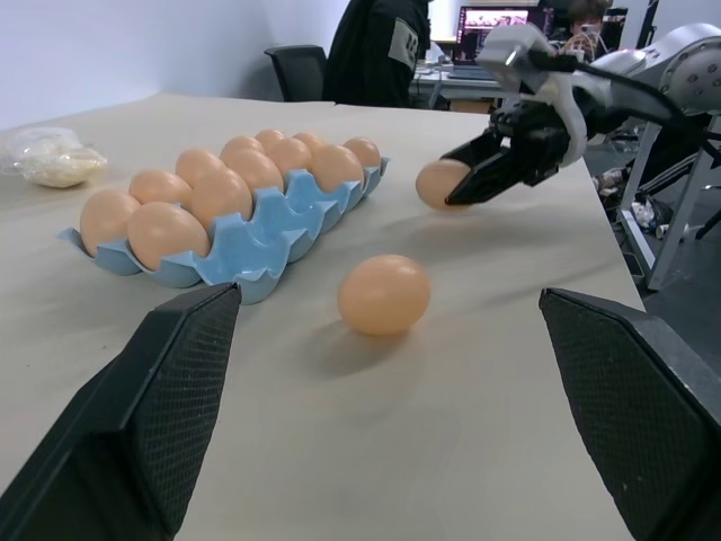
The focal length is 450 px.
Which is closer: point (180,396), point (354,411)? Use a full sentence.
Measured from the camera, the closer of point (180,396) and point (354,411) is point (180,396).
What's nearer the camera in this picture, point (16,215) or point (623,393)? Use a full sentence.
Between point (16,215) and point (623,393), the one that comes first in depth is point (623,393).
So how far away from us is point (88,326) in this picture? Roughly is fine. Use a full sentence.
From the look of it, point (88,326) is 9 inches from the camera.
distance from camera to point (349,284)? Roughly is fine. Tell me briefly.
Looking through the camera, point (349,284) is about 9 inches away.
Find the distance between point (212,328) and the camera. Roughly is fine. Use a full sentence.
The estimated depth of point (212,328) from the camera is 3 inches.
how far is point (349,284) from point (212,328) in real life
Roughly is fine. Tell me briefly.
The distance of point (212,328) from point (349,284) is about 5 inches.
